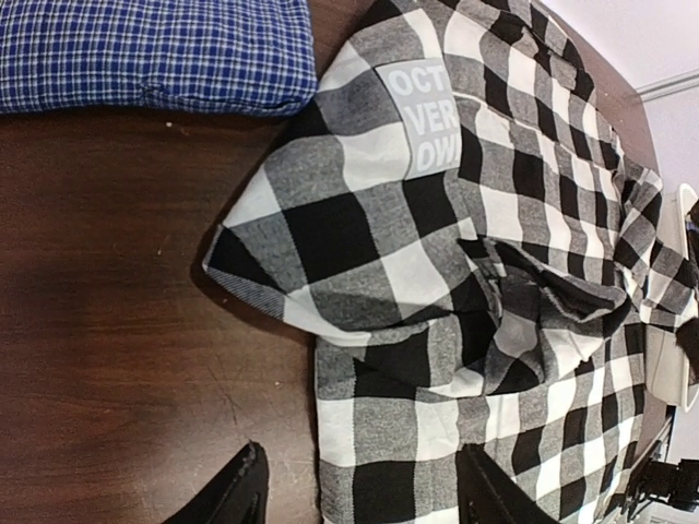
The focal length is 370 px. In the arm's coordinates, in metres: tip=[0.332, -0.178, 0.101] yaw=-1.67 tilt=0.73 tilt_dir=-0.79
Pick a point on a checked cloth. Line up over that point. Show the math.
Checked cloth: at (450, 217)
Where the gripper would land: (270, 397)
Error right in the image ≈ 0.107 m
Error up in the image ≈ 0.102 m
Image right, in the arm's axes = (cos(yaw), sin(yaw)) = (cos(-1.67), sin(-1.67)) = (-0.099, -0.995)
Image up, in the arm's axes = (-sin(yaw), cos(yaw)) = (0.995, -0.099)
Move = error right · image right + error up · image up = 0.107 · (-0.099, -0.995) + 0.102 · (0.995, -0.099) = (0.091, -0.117) m
Goal = tip + move = (0.332, -0.178) + (0.091, -0.117) = (0.423, -0.295) m
Distance to move = √(0.091² + (-0.117)²) = 0.148 m
Lined up before the move (within 0.02 m)? 0.148 ≥ 0.02, so no
